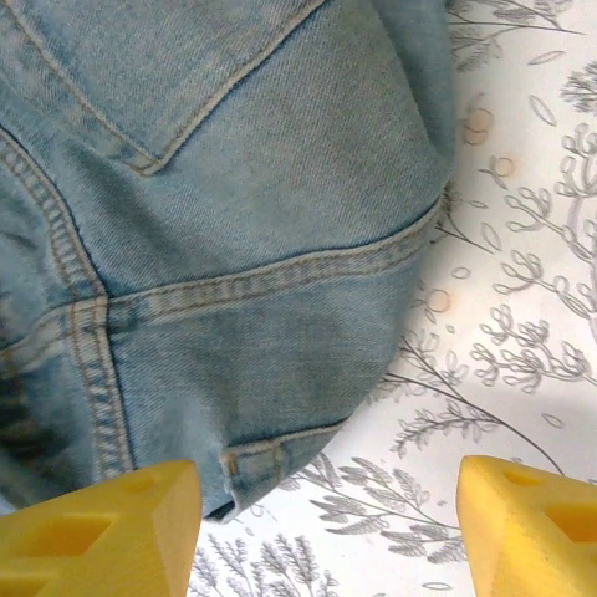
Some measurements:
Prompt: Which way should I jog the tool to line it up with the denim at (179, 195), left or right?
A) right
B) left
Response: B

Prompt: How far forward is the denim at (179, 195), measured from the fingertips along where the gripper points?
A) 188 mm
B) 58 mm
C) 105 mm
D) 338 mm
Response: C

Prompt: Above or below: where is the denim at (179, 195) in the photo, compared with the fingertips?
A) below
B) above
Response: B

